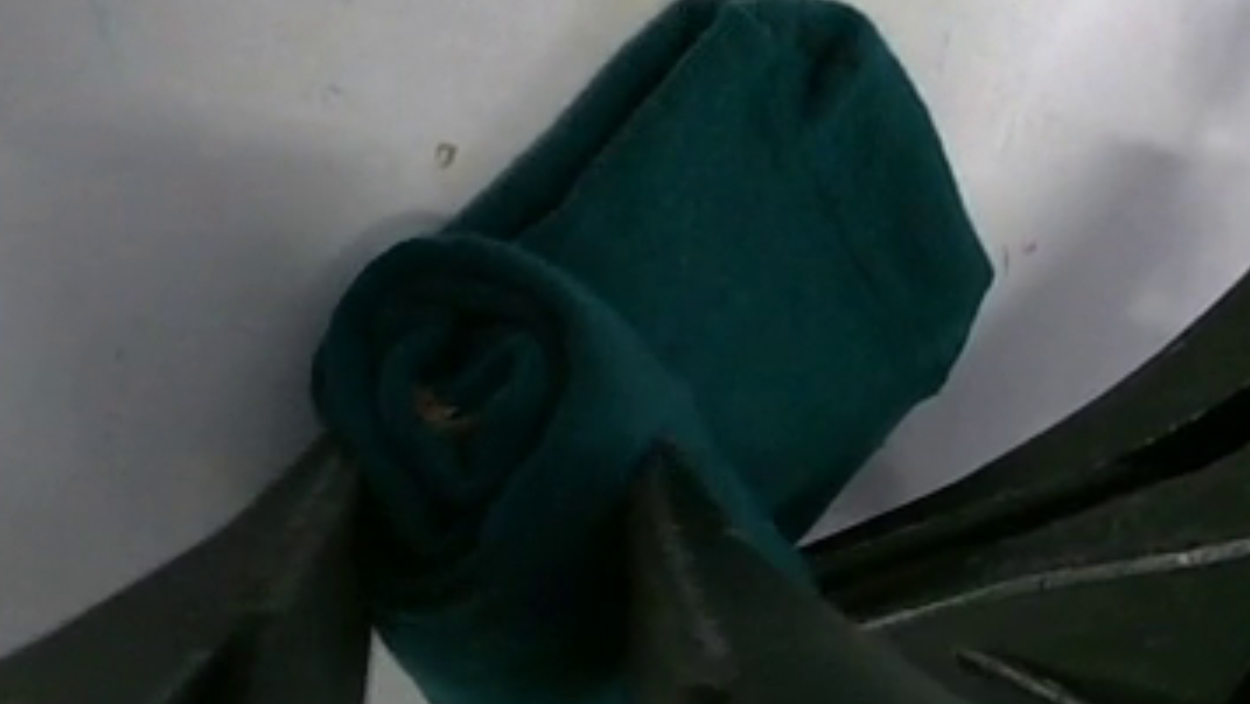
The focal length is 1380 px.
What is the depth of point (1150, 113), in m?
0.242
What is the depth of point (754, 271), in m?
0.177
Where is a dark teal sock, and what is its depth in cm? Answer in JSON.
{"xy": [730, 267], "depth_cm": 17.5}
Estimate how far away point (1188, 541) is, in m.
0.172
